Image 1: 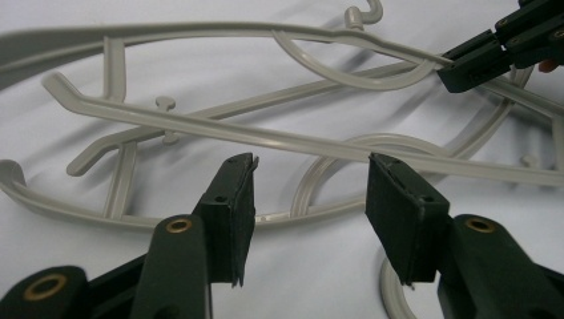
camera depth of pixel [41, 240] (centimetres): 15.7
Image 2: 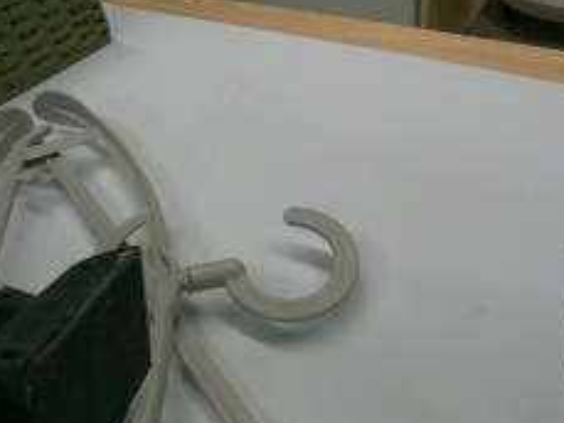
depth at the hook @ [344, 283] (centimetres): 24.6
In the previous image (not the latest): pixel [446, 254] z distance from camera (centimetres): 7.0
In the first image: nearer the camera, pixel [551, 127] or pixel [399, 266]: pixel [399, 266]
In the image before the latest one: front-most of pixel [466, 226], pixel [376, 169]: pixel [466, 226]
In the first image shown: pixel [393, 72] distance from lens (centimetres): 24.2
